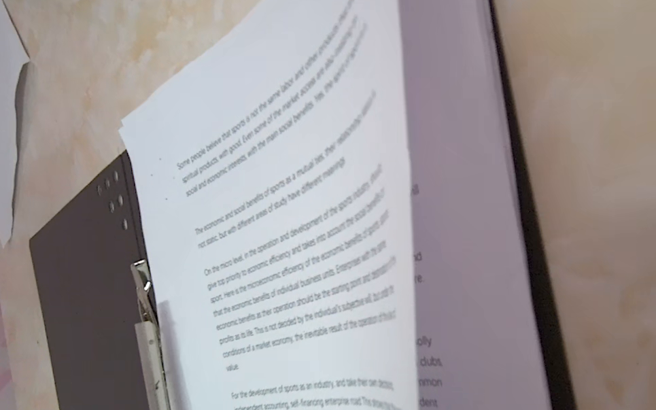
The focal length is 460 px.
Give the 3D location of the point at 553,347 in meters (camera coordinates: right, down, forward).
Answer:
(0.061, 0.036, 0.111)

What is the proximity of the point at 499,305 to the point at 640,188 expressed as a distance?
0.04 meters

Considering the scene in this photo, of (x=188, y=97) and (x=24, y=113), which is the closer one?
(x=188, y=97)

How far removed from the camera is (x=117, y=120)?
12.75 inches

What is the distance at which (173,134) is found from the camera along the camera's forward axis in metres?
0.25

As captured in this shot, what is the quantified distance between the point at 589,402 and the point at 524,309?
0.03 metres

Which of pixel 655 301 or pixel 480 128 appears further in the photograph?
pixel 480 128

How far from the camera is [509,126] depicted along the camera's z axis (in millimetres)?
122

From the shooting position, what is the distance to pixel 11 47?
48.8 centimetres

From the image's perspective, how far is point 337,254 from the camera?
0.545 ft

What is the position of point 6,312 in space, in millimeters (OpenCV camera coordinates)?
(-359, 121, 591)

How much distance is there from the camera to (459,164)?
129 millimetres

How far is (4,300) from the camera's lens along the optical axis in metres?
0.59

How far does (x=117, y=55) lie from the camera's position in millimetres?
318

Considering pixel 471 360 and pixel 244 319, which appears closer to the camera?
pixel 471 360

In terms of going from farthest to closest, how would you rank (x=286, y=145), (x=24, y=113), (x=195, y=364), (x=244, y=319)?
(x=24, y=113) → (x=195, y=364) → (x=244, y=319) → (x=286, y=145)

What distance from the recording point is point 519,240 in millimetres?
115

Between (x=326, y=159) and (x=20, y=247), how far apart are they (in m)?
0.47

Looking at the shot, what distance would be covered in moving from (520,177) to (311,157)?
0.267 ft

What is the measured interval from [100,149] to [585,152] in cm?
32.2

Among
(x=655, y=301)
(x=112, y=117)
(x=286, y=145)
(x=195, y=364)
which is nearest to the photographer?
(x=655, y=301)

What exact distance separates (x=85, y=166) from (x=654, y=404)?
0.38 metres

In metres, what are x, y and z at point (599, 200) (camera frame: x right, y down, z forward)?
(0.067, -0.001, 0.104)
